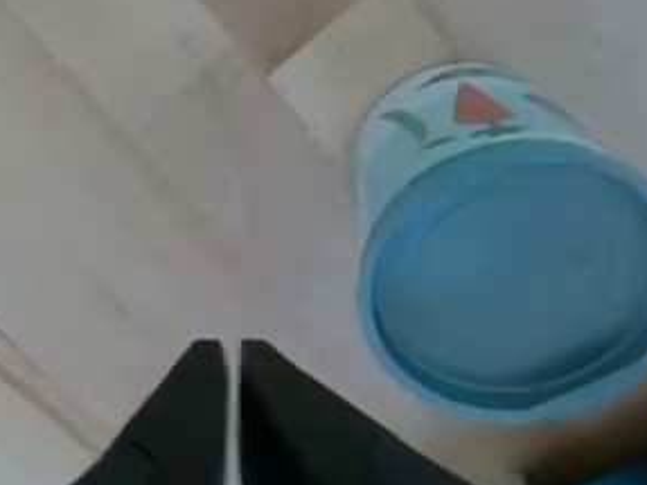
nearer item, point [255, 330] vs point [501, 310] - Point [501, 310]
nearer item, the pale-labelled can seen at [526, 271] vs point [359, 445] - Point [359, 445]
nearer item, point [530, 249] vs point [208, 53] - Point [530, 249]
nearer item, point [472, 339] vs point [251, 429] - Point [251, 429]
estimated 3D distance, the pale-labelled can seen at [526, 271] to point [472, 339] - 1.8 cm
